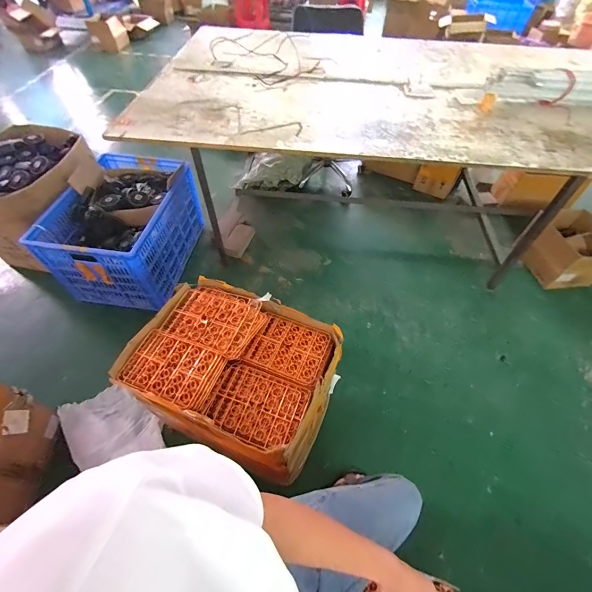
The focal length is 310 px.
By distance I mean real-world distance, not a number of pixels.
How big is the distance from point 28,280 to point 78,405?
2.467 ft

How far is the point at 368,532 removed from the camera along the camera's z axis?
0.562 m

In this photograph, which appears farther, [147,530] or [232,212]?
[232,212]

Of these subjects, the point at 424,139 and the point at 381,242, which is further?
the point at 381,242

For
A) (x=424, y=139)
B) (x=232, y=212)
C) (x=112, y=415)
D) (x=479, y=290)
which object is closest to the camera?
(x=424, y=139)

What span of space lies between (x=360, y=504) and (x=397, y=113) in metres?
1.189

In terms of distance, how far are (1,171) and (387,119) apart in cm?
156.4

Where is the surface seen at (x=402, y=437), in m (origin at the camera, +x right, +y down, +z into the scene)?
(0.395, 0.526, 1.140)

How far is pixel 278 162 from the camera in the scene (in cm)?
167.5

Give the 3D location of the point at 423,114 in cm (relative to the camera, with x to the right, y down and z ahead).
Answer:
(45.4, -64.5, 108.7)

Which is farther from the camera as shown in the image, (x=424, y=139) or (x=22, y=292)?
(x=22, y=292)

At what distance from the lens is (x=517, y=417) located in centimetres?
118.0

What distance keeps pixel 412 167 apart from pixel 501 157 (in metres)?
0.989

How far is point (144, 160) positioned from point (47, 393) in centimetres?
132.0

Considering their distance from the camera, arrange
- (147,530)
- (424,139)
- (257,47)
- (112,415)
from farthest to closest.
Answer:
(257,47) > (112,415) > (424,139) > (147,530)

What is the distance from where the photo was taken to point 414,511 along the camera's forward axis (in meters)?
0.617

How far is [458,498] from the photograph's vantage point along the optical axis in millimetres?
1039

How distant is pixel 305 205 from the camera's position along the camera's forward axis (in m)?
1.632

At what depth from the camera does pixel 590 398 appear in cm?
119.5

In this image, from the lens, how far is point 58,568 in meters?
0.142

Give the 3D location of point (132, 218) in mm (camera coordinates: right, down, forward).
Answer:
(-747, -355, 1394)

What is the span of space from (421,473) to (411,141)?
112.0cm

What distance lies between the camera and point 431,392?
121.9 cm
